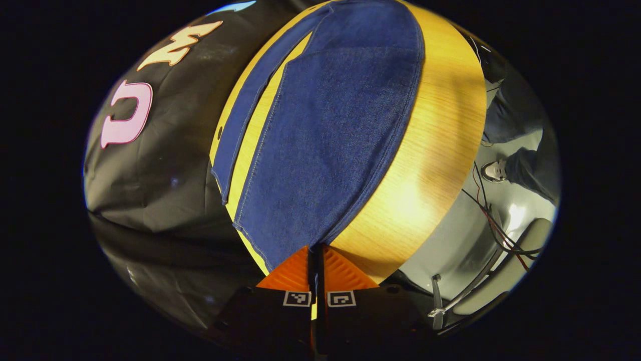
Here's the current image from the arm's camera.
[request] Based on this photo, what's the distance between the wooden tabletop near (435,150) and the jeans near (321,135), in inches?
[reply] 3.9
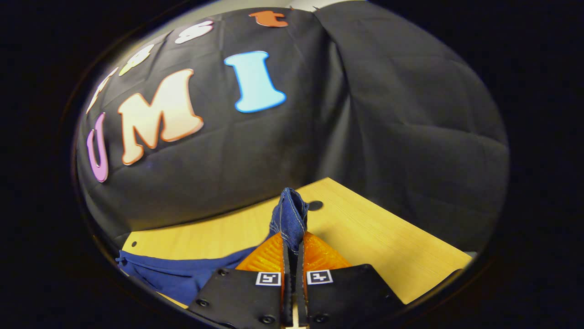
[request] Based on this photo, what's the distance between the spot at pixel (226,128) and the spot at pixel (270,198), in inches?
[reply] 14.0
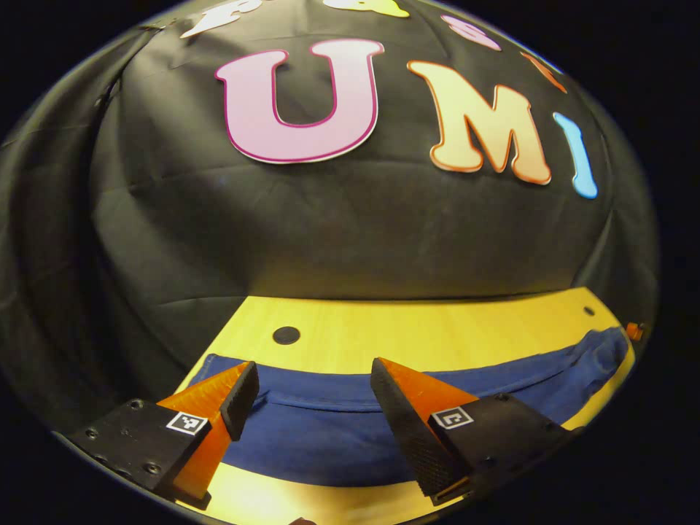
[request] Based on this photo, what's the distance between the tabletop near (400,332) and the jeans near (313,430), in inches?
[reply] 10.1
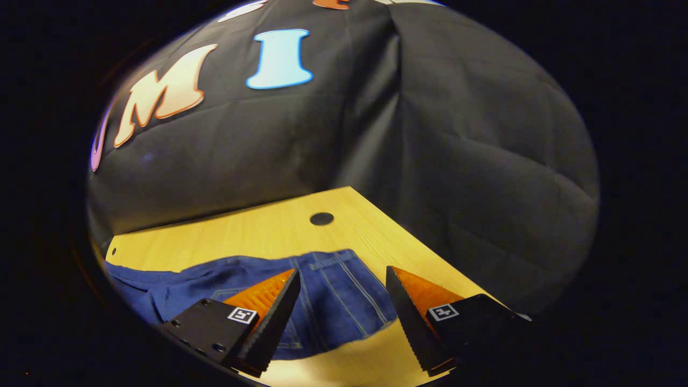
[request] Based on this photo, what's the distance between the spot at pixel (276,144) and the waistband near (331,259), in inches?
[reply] 13.7
